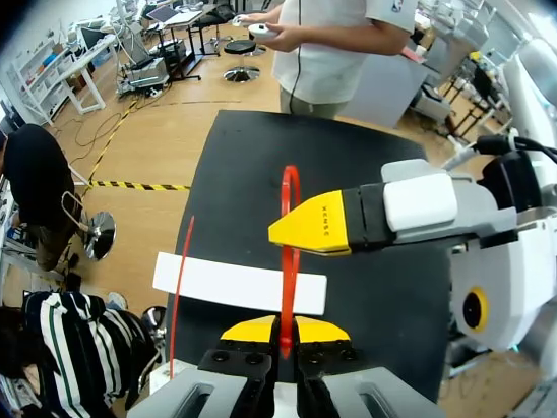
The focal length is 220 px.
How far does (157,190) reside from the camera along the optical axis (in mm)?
1333

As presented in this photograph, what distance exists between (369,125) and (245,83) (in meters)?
1.240

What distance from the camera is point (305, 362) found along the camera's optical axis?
0.191 ft

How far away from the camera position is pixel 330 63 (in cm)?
49.3

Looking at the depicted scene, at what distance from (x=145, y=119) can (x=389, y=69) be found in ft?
6.846

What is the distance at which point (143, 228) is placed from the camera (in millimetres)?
1222

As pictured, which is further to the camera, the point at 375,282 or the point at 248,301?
the point at 375,282

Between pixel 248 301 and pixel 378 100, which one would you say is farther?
pixel 378 100

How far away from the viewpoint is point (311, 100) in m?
0.631

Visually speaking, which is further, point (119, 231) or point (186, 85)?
point (186, 85)

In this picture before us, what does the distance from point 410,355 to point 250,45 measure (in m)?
2.297

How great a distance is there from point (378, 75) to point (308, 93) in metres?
1.073

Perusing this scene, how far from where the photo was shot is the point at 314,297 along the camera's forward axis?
30.2 centimetres

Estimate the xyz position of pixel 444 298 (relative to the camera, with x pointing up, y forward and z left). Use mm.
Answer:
(-228, 406, -438)

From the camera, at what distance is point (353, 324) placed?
0.383 m

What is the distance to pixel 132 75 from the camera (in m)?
1.587

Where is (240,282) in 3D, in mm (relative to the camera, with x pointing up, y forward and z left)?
(-109, 306, 58)

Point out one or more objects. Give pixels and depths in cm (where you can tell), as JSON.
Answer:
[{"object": "red tape", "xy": [291, 259]}, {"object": "black desk", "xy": [234, 168], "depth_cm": 51.8}]
